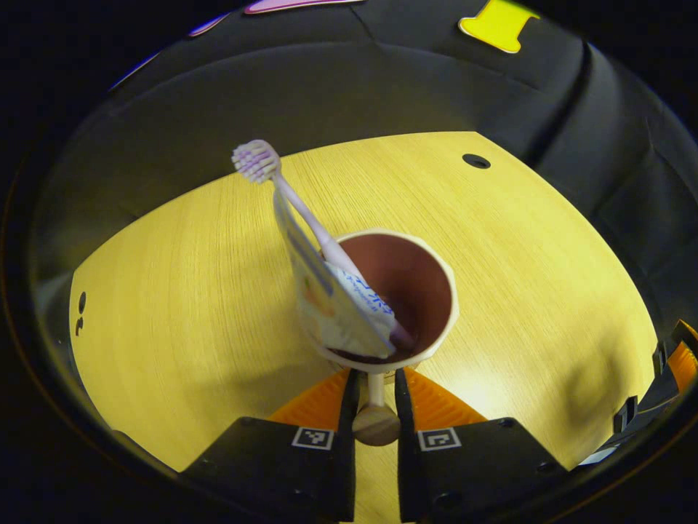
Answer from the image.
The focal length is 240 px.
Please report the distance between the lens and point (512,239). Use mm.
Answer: about 242 millimetres
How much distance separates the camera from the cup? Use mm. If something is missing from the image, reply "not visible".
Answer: about 167 millimetres
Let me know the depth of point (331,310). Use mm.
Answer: about 100 millimetres
